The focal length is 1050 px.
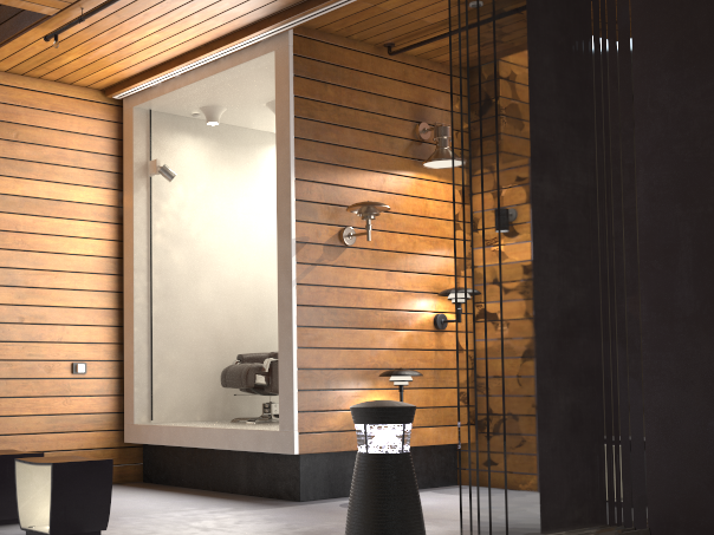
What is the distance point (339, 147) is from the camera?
696 centimetres

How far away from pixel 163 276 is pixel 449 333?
7.46 ft

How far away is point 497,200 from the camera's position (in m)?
4.23

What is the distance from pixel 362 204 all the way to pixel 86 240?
241 centimetres

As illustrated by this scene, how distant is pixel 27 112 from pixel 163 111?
3.60 feet

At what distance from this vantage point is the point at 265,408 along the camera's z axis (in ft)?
26.3

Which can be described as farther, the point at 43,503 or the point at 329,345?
the point at 329,345

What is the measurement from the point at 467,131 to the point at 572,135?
49 centimetres

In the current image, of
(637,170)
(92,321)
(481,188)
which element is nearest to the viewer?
(481,188)

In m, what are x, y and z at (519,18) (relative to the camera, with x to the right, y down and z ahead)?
(0.64, -0.99, 4.31)

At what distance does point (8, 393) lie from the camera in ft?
23.9

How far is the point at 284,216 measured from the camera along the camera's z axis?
6660 millimetres

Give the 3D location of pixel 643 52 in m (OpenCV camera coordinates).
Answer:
(1.32, -1.00, 5.08)

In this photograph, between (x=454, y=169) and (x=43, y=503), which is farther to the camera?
(x=43, y=503)

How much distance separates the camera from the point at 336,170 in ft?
22.7

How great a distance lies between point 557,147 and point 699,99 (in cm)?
87

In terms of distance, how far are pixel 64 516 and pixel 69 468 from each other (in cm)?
24

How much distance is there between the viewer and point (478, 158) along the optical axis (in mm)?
4268

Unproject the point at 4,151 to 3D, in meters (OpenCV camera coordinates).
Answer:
(-2.56, -0.85, 7.46)

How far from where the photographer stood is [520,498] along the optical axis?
4.05m

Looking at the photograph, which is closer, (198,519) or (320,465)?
(198,519)

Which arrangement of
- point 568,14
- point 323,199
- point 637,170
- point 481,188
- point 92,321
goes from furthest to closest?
point 92,321 → point 323,199 → point 637,170 → point 568,14 → point 481,188

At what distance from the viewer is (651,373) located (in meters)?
4.93
